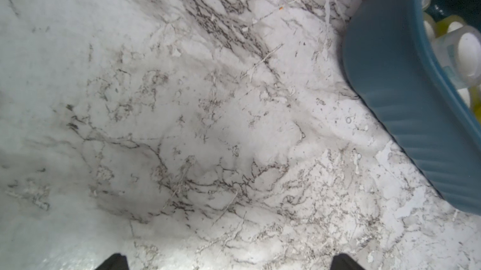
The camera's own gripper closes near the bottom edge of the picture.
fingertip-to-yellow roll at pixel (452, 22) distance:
27.5 cm
